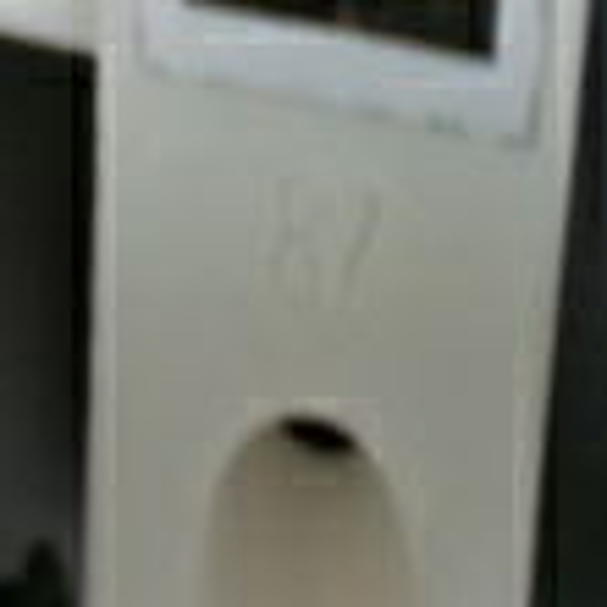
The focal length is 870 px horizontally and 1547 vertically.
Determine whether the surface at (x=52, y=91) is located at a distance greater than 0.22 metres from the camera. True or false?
false
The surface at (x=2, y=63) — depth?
0.091 metres
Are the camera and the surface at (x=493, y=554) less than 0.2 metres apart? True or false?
true
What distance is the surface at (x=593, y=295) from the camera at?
0.091 metres
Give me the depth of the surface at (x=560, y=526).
0.095 metres
